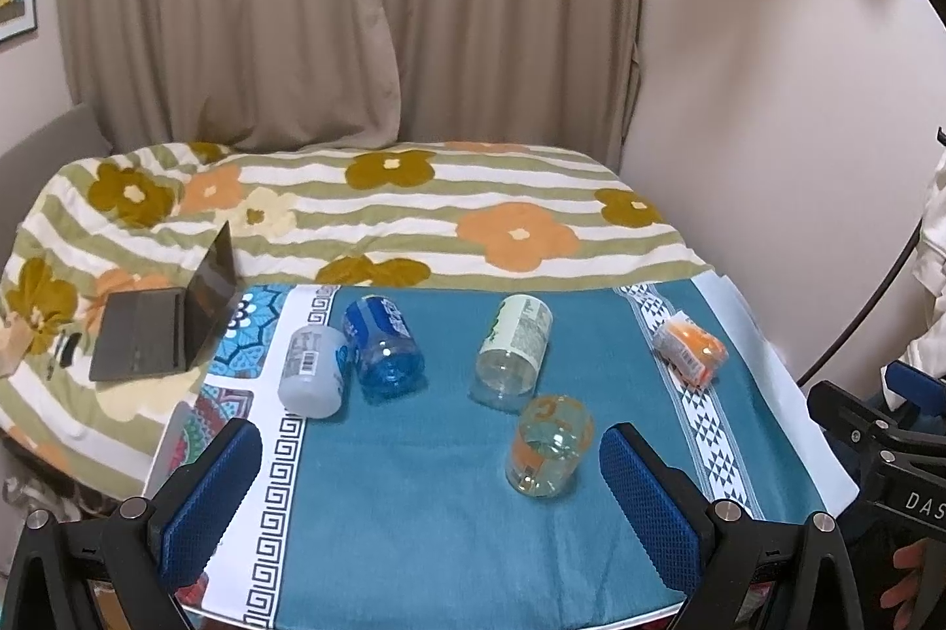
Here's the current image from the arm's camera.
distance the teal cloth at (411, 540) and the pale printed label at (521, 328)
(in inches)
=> 8.6 in.
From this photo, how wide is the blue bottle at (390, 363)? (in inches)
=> 2.3 in.
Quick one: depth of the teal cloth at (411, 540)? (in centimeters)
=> 28.8 cm.
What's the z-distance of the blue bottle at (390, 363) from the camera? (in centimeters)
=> 36.8 cm.
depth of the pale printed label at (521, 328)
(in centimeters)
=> 38.0 cm.
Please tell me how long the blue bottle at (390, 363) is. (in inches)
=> 4.2 in.
